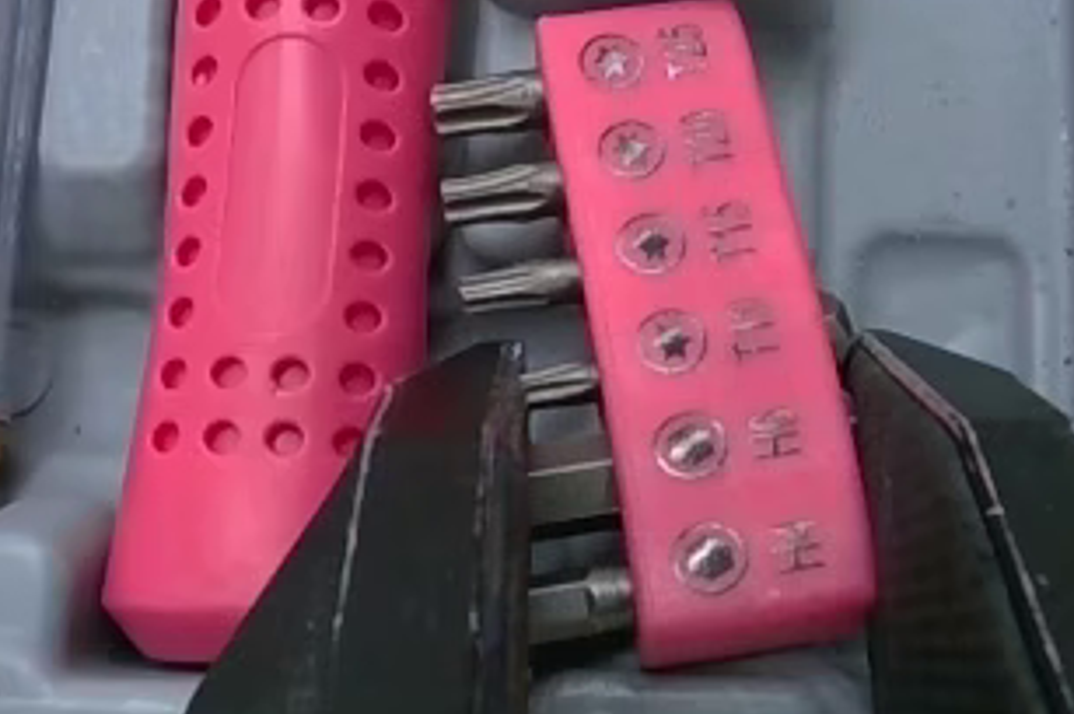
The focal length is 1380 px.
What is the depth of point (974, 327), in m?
0.11
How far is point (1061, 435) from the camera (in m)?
0.08
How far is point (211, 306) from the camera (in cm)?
10.1
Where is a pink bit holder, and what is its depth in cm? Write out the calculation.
Pixel: (701, 327)
Endpoints: (653, 3), (763, 648)
Size in the image = sqrt((763 - 653)**2 + (648 - 3)**2) = 654 px
Actual size ~ 4.8 cm
Depth = focal length * actual size / size in the image = 1380 * 4.8 / 654 = 10.1 cm
